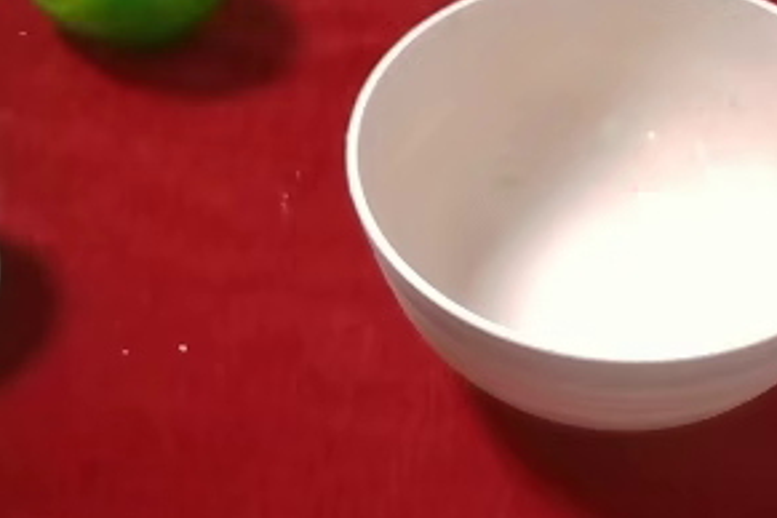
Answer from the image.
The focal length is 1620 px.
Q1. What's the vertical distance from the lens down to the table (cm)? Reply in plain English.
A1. The lens's height over the table is 37.5cm.

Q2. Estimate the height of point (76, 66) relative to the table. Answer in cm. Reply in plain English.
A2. Relative to the table, the height of point (76, 66) is 0.0cm.

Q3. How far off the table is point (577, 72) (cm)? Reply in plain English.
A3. Measured up from the table, point (577, 72) is at 4.2cm.

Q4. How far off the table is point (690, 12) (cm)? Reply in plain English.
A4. Measured up from the table, point (690, 12) is at 6.3cm.

